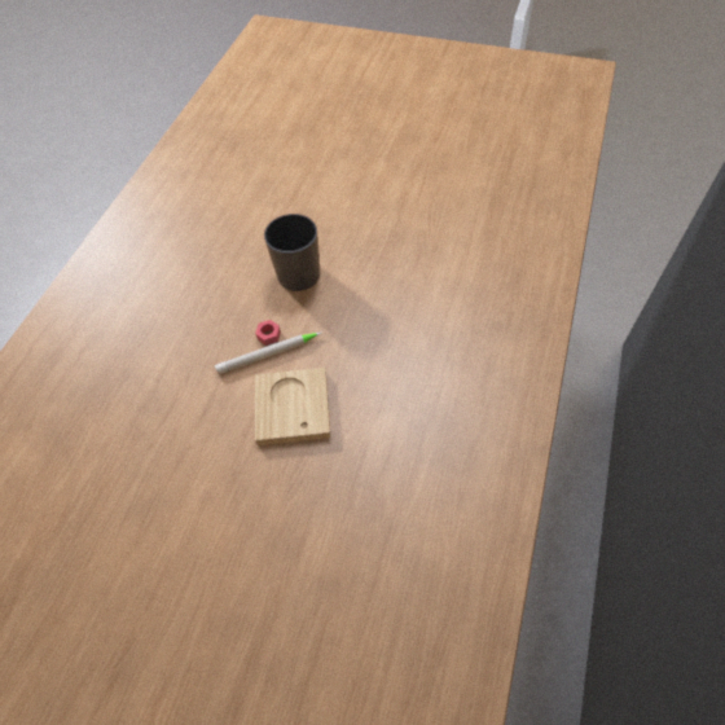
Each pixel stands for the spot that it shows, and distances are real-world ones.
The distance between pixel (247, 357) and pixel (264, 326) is 1.9 inches.
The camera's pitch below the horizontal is 57 deg.
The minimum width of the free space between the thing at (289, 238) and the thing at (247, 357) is 2.8 inches.
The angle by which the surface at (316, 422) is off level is 0 deg.
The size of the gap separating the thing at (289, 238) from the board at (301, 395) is 4.9 inches.
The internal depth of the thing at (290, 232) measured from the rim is 2.8 inches.
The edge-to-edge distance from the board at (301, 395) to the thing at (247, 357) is 0.9 inches.
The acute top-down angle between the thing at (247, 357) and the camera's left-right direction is 22 deg.
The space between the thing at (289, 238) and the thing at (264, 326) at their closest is 2.2 inches.
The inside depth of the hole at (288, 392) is 0.2 inches.
